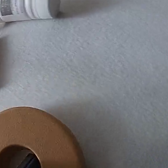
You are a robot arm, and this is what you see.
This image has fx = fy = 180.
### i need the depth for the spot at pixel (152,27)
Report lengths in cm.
16.2 cm

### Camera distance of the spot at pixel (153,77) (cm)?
13.5 cm

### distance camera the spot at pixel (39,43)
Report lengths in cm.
16.7 cm

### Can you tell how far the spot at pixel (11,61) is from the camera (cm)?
16.1 cm

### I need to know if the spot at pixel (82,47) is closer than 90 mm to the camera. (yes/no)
no

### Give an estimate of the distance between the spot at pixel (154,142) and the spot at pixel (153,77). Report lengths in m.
0.053 m

